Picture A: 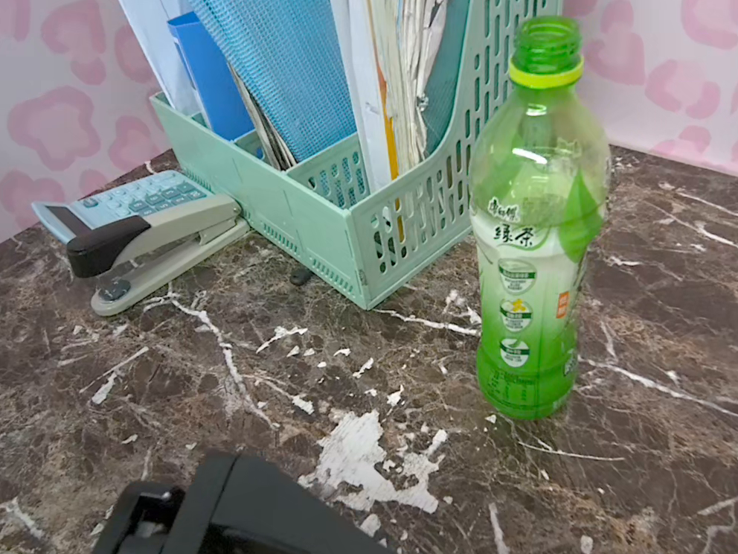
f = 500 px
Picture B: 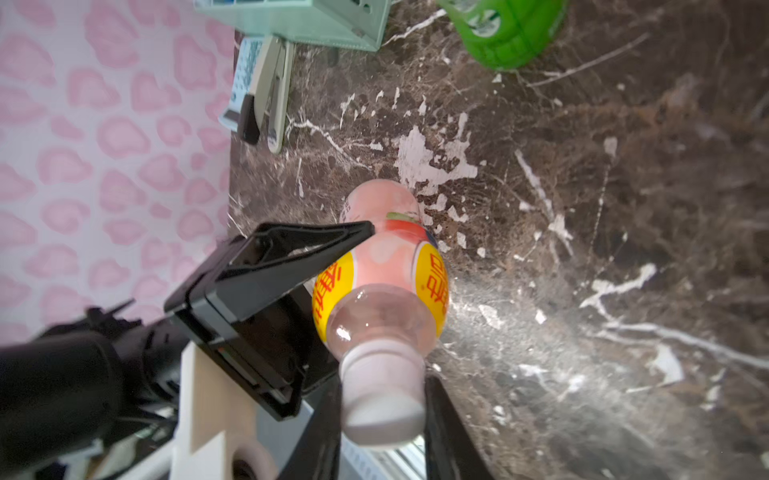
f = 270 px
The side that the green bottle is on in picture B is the right.
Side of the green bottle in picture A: right.
